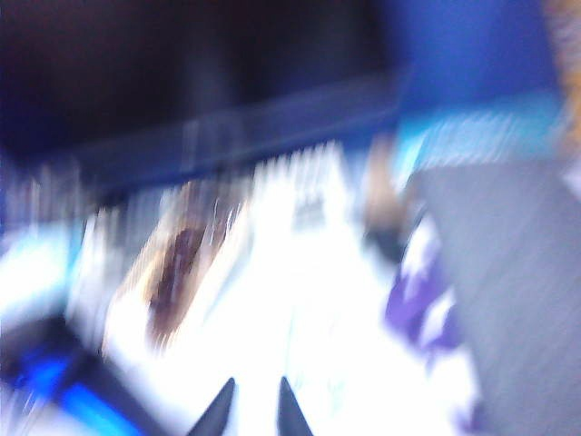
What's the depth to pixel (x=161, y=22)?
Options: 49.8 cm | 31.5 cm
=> 49.8 cm
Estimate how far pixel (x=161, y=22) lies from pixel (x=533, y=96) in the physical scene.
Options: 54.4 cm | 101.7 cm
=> 54.4 cm
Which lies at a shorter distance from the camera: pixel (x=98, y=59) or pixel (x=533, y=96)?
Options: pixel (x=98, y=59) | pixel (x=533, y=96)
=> pixel (x=98, y=59)
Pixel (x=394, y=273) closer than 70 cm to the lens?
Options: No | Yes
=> Yes
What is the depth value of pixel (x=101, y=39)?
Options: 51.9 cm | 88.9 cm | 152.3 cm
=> 51.9 cm
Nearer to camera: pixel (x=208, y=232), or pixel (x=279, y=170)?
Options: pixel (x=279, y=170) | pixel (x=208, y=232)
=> pixel (x=208, y=232)
